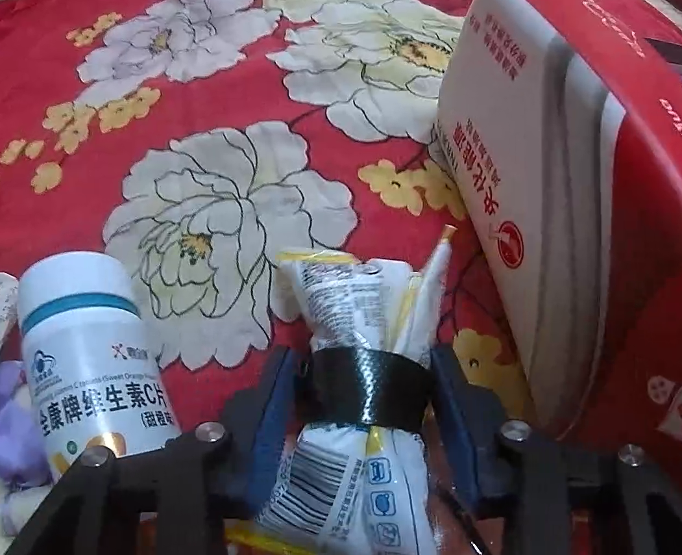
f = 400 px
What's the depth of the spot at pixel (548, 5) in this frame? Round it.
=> 4 inches
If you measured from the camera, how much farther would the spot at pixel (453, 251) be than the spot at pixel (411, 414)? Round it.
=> 2 inches
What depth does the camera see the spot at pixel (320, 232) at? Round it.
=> 6 inches
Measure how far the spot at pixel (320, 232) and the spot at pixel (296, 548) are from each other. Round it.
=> 4 inches
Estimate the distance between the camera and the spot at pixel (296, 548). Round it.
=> 3 inches
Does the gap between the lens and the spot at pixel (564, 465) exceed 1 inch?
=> Yes
